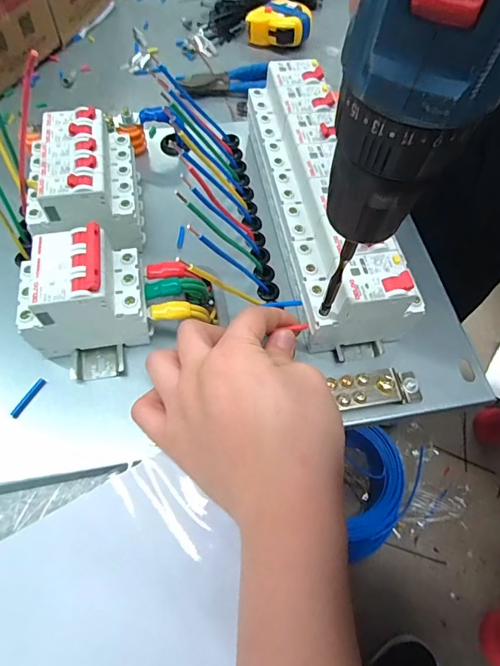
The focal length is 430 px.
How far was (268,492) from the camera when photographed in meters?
0.190

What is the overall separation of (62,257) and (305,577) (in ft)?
0.722

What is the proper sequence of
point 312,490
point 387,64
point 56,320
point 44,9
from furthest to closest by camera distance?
point 44,9 → point 56,320 → point 312,490 → point 387,64

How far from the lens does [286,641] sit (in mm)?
153

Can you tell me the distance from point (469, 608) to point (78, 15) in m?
0.969

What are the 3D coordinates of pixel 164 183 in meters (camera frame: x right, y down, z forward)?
(-0.081, -0.142, 0.406)

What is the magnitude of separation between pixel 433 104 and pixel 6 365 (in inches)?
11.93

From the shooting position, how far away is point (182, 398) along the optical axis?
24.7 centimetres

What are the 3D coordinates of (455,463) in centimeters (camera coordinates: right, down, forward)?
(35.0, 22.4, 72.7)

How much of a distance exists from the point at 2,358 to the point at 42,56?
0.406m

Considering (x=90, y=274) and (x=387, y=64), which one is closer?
(x=387, y=64)

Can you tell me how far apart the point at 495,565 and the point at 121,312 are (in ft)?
2.312

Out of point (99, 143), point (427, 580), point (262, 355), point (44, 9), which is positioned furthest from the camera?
point (427, 580)

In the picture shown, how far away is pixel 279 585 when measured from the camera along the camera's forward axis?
16.7 cm

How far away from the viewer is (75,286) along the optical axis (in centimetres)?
25.2

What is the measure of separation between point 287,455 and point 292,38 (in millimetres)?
534

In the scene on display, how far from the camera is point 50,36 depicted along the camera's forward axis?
0.501 meters

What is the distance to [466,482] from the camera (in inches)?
28.02

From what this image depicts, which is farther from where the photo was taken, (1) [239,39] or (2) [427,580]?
(2) [427,580]

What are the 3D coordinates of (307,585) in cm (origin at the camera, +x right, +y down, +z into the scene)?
(2.2, 9.8, 16.6)

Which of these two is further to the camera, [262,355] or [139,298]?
[139,298]

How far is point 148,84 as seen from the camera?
500 millimetres

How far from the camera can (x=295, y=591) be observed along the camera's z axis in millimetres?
164
